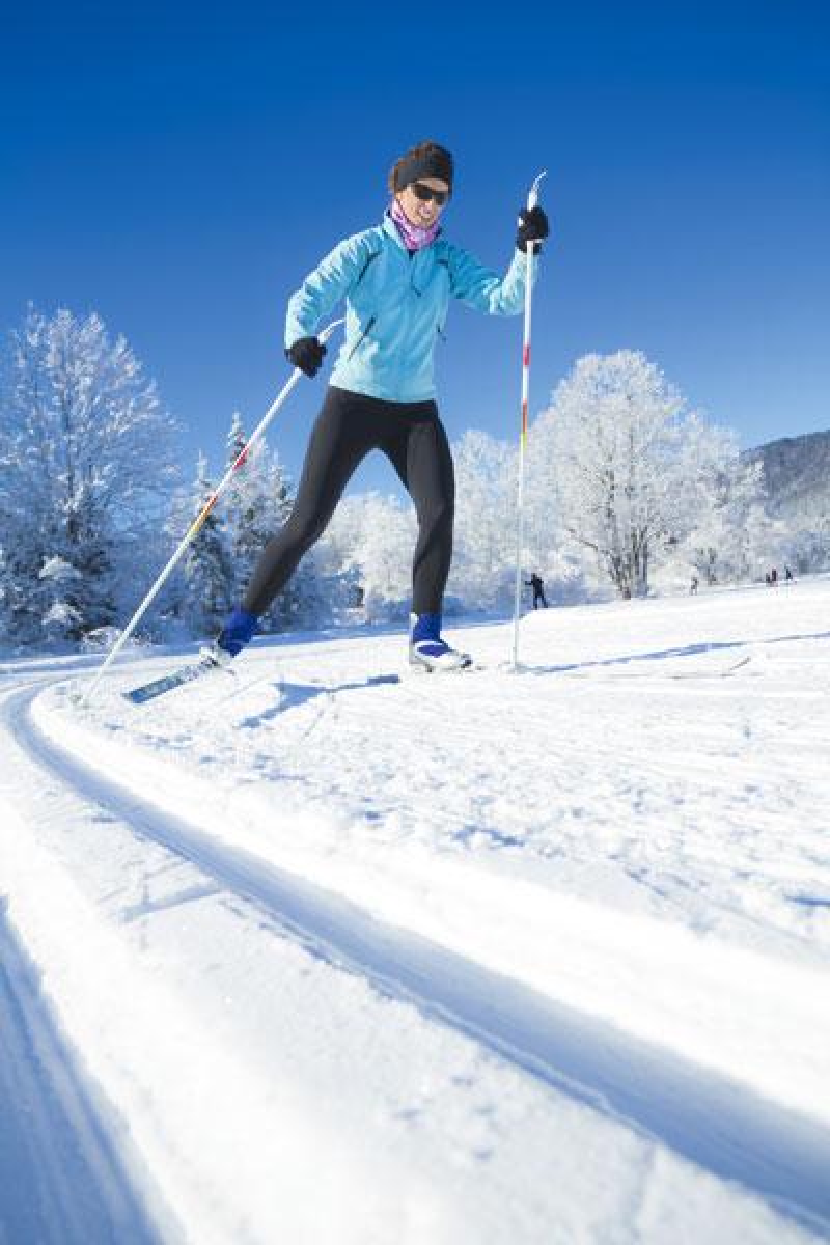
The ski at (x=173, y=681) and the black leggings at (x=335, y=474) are 0.78m apart.
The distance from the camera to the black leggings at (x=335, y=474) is 2.43m.
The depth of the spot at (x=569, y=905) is 0.94m.
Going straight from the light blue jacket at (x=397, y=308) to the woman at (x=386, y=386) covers 0.23m.
